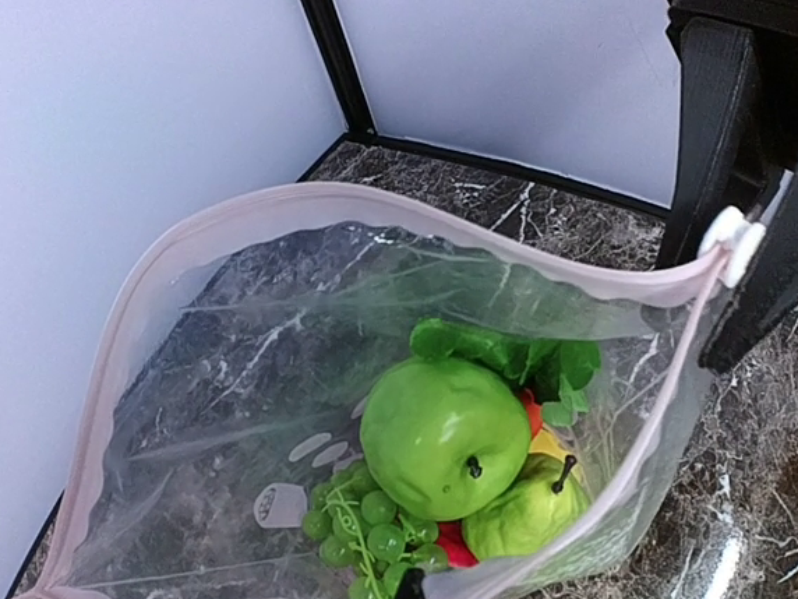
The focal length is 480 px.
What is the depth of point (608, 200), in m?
0.515
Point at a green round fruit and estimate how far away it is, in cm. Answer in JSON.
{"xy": [445, 427], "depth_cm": 18.8}
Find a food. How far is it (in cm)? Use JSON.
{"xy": [540, 504], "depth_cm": 19.8}
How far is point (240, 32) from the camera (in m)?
0.477
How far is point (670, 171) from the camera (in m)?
0.497
